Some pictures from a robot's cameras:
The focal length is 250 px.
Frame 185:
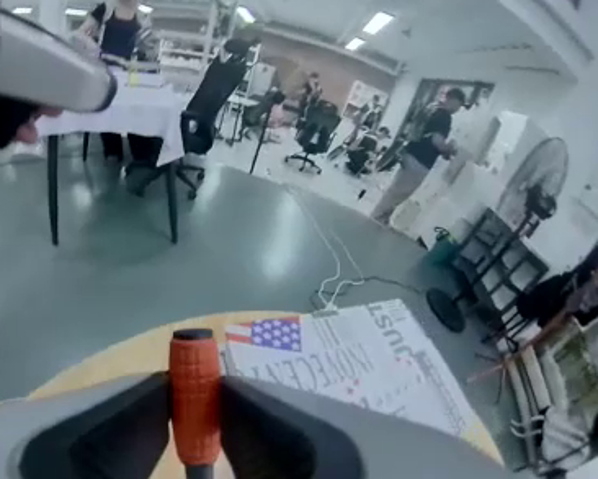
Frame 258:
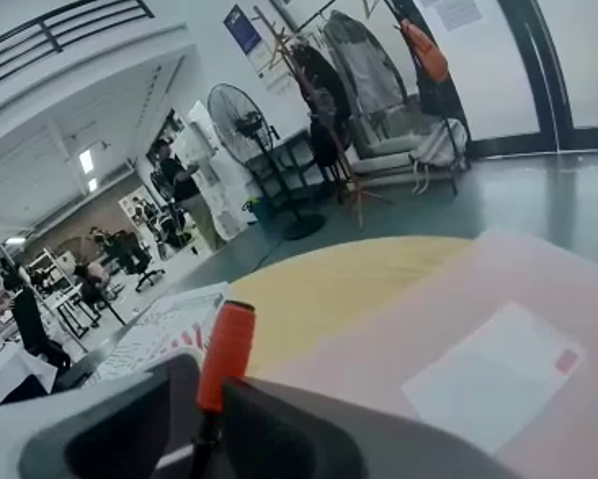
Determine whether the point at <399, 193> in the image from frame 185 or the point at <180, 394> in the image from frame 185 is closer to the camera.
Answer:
The point at <180, 394> in the image from frame 185 is the nearer one.
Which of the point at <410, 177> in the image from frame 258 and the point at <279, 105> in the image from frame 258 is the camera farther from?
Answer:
The more distant is the point at <279, 105> in the image from frame 258.
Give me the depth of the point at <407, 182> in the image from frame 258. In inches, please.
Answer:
About 85.8 inches from the camera.
